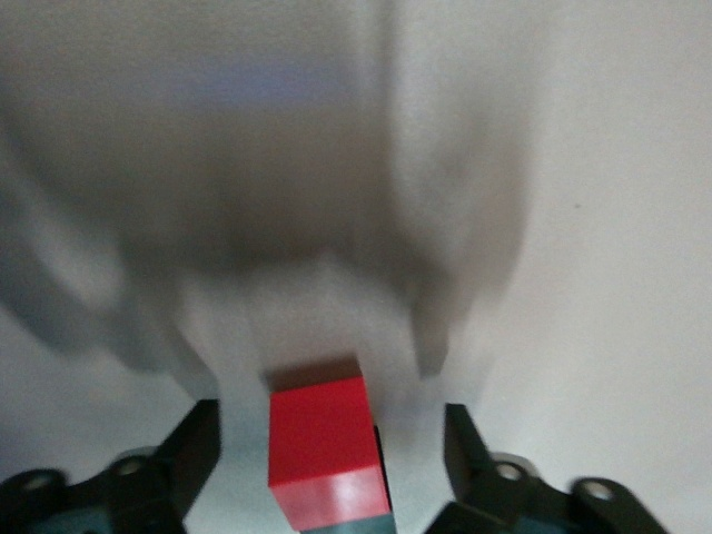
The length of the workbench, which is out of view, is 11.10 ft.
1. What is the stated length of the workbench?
11.10 ft
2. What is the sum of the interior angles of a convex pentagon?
The interior angles of a convex pentagon sum to 540 degrees.
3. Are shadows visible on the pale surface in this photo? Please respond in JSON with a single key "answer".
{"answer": "yes"}
4. farther from camera: the red cube located at column 323, row 445 or point column 177, row 154?
the red cube located at column 323, row 445
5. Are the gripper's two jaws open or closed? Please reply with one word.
Open
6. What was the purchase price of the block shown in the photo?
Cannot be determined from the photo.
